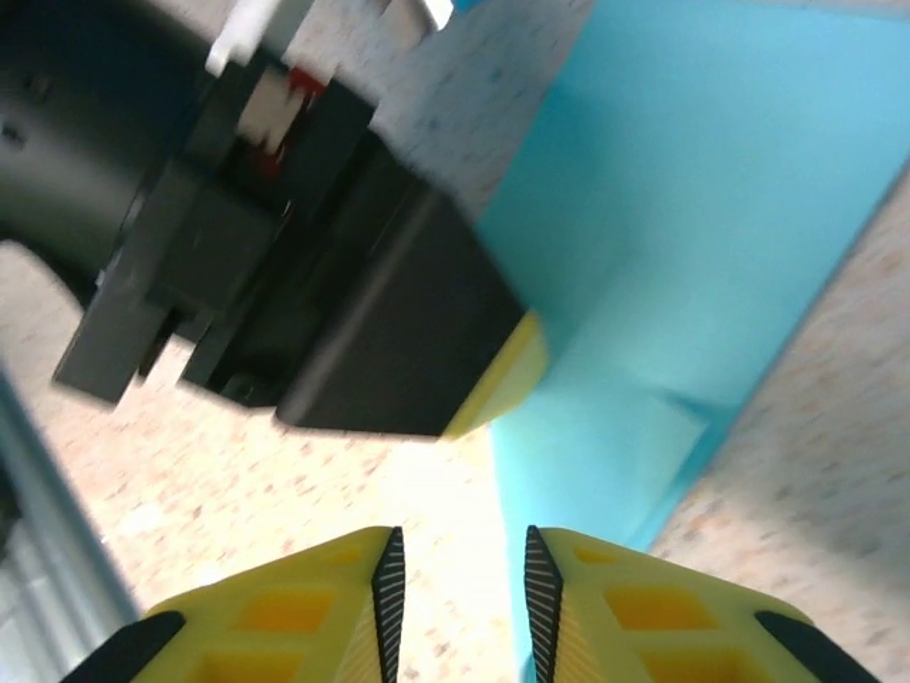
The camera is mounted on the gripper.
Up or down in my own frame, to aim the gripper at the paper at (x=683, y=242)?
It's up.
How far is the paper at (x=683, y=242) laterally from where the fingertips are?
For the paper at (x=683, y=242): 2.3 in right.
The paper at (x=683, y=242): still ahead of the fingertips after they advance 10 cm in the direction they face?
No
